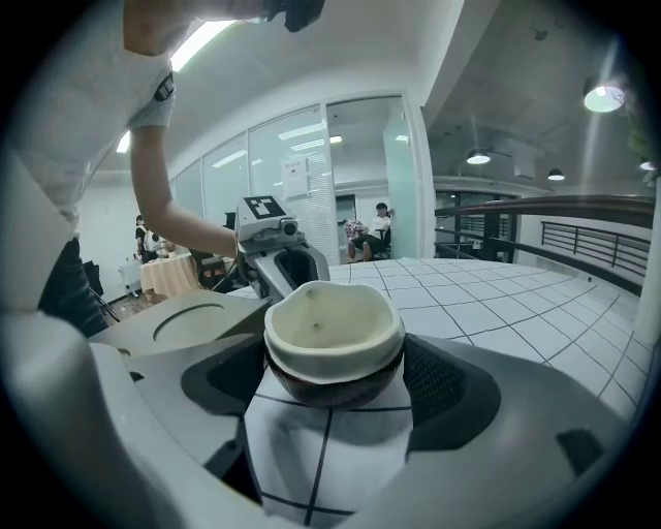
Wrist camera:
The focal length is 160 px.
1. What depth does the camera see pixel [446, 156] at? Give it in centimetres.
266.0 cm
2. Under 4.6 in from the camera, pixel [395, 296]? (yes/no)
No
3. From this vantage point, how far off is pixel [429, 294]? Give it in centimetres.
21.8 cm
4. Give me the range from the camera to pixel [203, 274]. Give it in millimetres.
1488 mm
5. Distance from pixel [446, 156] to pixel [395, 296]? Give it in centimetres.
427.9 cm
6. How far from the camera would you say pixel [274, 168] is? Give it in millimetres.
1669 mm
